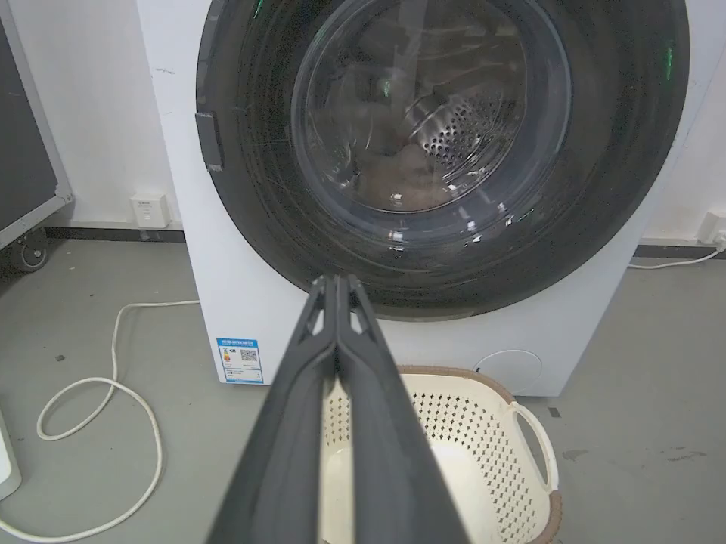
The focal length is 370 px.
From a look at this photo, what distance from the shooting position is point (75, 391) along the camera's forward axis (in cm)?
66.8

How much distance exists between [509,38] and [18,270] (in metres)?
1.322

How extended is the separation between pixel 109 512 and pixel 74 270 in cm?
76.4

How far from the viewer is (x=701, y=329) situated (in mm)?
885

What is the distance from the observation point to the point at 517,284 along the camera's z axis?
475 millimetres

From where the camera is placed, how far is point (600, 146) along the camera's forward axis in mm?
391

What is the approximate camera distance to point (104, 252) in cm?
108.5

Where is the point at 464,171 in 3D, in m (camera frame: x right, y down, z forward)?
(0.131, -0.129, 0.480)

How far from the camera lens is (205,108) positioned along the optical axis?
374 millimetres

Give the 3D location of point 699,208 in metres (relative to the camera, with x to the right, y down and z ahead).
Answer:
(0.972, -0.184, 1.069)

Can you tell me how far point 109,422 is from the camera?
61.9 centimetres

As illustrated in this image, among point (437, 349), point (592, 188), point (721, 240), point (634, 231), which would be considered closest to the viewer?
point (592, 188)

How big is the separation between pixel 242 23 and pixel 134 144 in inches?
32.54

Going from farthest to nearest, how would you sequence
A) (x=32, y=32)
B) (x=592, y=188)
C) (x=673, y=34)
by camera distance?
(x=32, y=32), (x=592, y=188), (x=673, y=34)

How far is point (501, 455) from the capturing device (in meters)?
0.526

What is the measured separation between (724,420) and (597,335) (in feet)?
0.838

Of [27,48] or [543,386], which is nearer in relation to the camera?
[543,386]

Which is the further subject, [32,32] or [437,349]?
[32,32]

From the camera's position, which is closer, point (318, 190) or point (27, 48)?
point (318, 190)

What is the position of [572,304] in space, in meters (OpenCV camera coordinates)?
(0.307, 0.048, 0.555)

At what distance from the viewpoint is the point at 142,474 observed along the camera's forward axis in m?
0.550

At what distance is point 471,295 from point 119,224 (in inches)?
43.94

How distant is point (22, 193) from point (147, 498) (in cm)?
84.5
